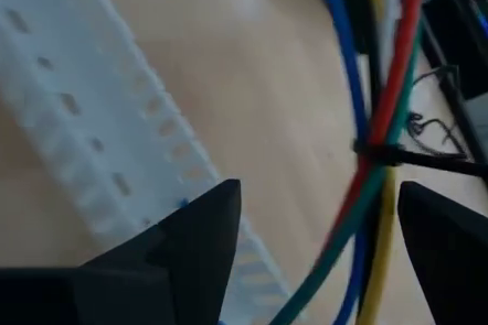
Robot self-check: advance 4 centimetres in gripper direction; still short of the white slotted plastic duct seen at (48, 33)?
yes
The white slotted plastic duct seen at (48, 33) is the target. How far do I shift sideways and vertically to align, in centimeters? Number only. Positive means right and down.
(-14.0, -3.8)
